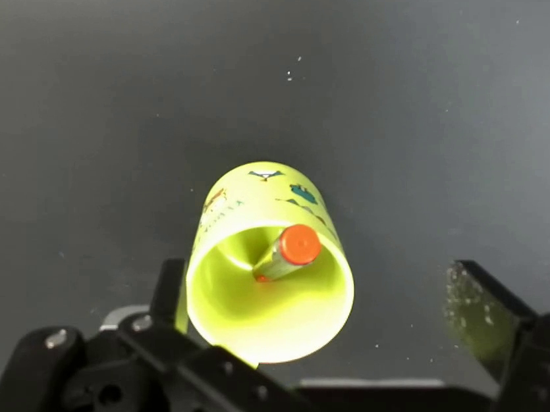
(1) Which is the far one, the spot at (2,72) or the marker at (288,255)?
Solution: the spot at (2,72)
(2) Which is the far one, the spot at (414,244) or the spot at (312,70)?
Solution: the spot at (414,244)
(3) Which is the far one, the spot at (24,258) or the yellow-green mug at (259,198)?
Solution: the spot at (24,258)
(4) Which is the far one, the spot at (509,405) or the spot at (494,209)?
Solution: the spot at (494,209)
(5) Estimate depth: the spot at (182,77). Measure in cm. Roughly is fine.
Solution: approximately 30 centimeters
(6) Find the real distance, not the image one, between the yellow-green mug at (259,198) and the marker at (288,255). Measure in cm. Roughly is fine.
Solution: approximately 6 centimeters
